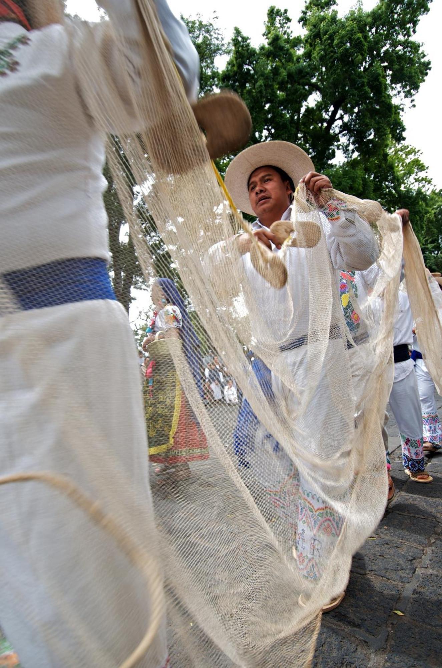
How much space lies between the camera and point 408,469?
370 cm

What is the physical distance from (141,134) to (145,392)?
560 millimetres

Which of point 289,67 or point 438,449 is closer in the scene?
point 438,449

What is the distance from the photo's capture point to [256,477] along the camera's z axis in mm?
1242

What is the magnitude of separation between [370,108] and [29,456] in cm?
1440

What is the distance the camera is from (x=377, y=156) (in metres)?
13.8

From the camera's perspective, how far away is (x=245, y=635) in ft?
3.44

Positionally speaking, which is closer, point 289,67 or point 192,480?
point 192,480

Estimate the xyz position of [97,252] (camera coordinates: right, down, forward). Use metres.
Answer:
(-0.23, -0.15, 0.87)

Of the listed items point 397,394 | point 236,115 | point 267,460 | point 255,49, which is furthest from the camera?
point 255,49

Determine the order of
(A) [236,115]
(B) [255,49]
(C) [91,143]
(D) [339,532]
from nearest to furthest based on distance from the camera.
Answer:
(C) [91,143], (A) [236,115], (D) [339,532], (B) [255,49]

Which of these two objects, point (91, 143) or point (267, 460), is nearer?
point (91, 143)

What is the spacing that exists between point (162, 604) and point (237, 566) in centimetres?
42

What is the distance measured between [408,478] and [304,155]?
2.66m

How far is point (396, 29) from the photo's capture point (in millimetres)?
12828

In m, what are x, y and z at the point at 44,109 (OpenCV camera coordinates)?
(-0.31, -0.39, 0.82)

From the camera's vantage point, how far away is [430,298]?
8.22ft

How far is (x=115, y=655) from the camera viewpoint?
0.70 meters

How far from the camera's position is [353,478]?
1.79 metres

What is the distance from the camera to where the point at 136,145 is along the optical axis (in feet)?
3.37

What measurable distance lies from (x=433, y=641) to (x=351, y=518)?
538 mm

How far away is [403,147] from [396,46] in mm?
3992

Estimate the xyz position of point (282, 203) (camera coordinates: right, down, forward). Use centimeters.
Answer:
(31, -66, 239)
